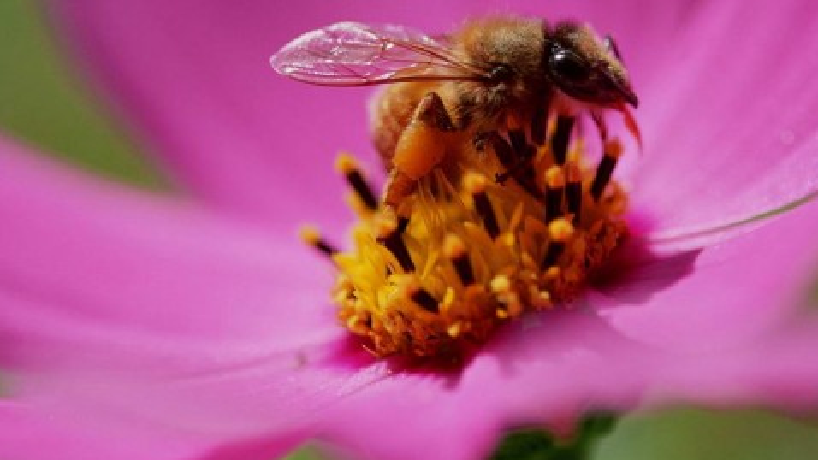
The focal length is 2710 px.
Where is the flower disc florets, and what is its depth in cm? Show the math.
Location: (478, 240)
Edges: (341, 312), (622, 151)
Span in the image = √((622 − 341)² + (312 − 151)²) = 324 px
Actual span ≈ 1.2 cm
Distance from the camera = focal length × actual span / span in the image = 2710 × 1.2 / 324 = 10.0 cm
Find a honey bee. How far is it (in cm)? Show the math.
Location: (464, 84)
Edges: (272, 67), (632, 88)
Span in the image = √((632 − 272)² + (88 − 67)²) = 361 px
Actual span ≈ 1.4 cm
Distance from the camera = focal length × actual span / span in the image = 2710 × 1.4 / 361 = 10.5 cm
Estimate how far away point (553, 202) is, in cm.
10.3
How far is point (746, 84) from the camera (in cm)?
11.0
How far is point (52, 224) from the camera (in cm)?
11.7
